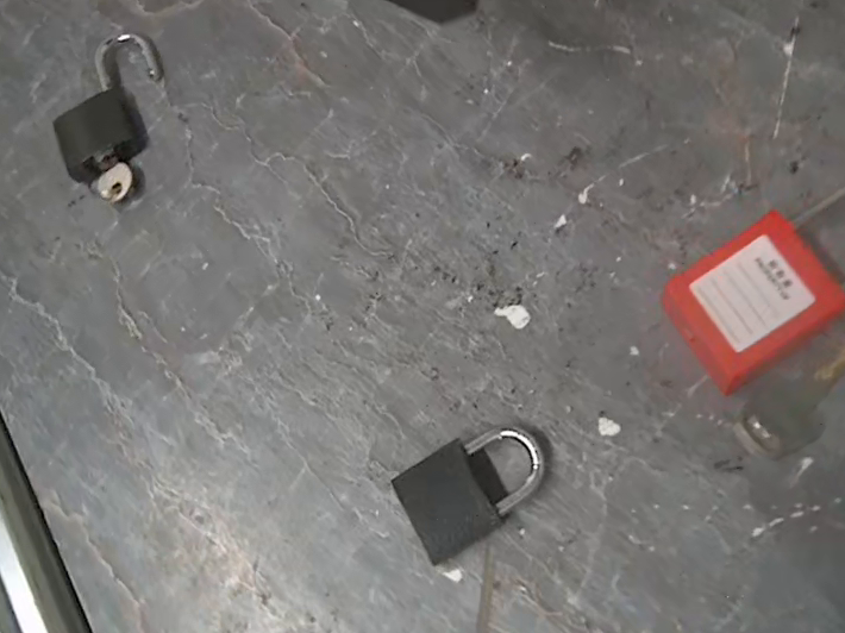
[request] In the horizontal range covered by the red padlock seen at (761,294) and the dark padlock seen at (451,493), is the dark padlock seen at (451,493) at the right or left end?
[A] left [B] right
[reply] [A]
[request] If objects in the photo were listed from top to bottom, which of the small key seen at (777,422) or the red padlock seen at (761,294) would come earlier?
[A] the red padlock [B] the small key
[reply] [A]
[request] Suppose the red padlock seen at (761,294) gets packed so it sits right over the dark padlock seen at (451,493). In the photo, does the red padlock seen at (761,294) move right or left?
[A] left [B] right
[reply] [A]
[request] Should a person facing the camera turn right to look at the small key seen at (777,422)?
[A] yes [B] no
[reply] [B]
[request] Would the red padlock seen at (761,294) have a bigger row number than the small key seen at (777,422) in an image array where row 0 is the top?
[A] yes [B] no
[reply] [B]
